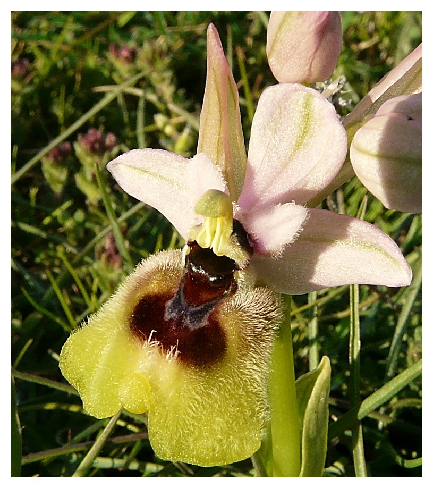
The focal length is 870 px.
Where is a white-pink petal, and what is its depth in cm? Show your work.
Pixel: (335, 257)
Edges: (252, 261), (400, 253)
Size in pixels = √((400 − 252)² + (261 − 253)²) = 148 px
Physical size ≈ 1.1 cm
Depth = focal length × physical size ÷ size in pixels = 870 × 1.1 ÷ 148 = 6.5 cm
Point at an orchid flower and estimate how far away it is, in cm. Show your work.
Pixel: (222, 270)
Edges: (152, 445), (308, 88)
Size in pixels = √((308 − 152)² + (445 − 88)²) = 390 px
Physical size ≈ 2.8 cm
Depth = focal length × physical size ÷ size in pixels = 870 × 2.8 ÷ 390 = 6.2 cm
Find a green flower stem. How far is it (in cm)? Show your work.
Pixel: (285, 407)
Edges: (285, 476), (286, 300)
Size in pixels = √((286 − 285)² + (476 − 300)²) = 176 px
Physical size ≈ 1.3 cm
Depth = focal length × physical size ÷ size in pixels = 870 × 1.3 ÷ 176 = 6.4 cm
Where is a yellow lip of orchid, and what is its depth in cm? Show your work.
Pixel: (179, 364)
Edges: (88, 321), (266, 406)
Size in pixels = √((266 − 88)² + (406 − 321)²) = 197 px
Physical size ≈ 1.4 cm
Depth = focal length × physical size ÷ size in pixels = 870 × 1.4 ÷ 197 = 6.2 cm
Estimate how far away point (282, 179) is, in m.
0.061
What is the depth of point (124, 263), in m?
0.089
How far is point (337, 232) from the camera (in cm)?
6.2
